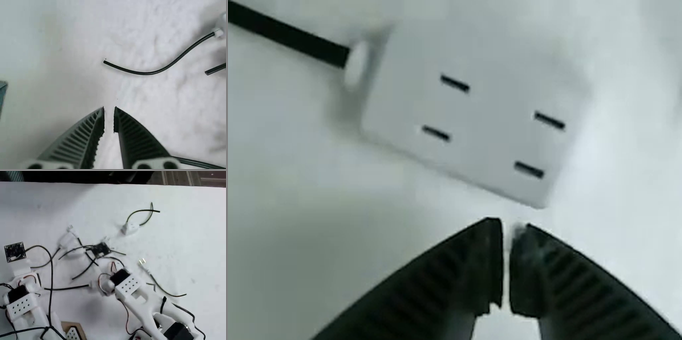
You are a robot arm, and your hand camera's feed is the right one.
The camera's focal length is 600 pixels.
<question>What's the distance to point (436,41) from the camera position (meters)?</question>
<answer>approximately 0.157 meters</answer>
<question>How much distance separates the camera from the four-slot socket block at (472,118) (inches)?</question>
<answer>approximately 6.3 inches</answer>
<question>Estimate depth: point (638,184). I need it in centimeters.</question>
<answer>approximately 15.4 centimeters</answer>
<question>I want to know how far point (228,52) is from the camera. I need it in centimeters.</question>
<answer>approximately 16.9 centimeters</answer>
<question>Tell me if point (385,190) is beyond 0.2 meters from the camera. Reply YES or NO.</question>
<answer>NO</answer>
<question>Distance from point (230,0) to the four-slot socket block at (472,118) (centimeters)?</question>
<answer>approximately 7.0 centimeters</answer>
